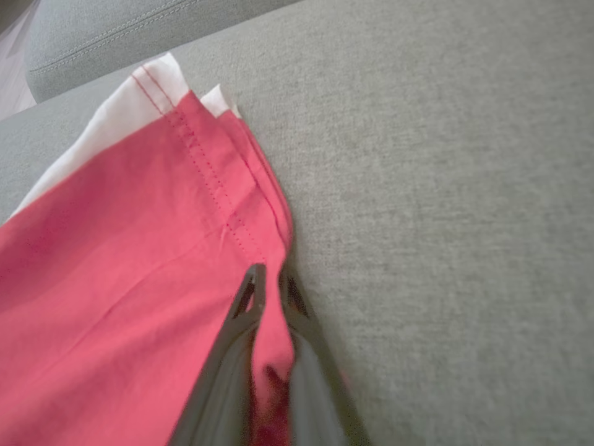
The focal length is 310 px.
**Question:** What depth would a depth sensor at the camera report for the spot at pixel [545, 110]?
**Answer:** 12.0 cm.

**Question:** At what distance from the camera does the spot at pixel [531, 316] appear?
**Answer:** 9.2 cm.

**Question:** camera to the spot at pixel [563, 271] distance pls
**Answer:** 9.5 cm.

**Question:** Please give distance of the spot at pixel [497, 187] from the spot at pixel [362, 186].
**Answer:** 4.5 cm.

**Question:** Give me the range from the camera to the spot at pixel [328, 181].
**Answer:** 12.8 cm.

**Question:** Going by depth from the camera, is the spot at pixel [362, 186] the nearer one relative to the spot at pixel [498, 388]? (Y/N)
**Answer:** N.

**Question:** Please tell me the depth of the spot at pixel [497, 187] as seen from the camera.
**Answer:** 11.1 cm.

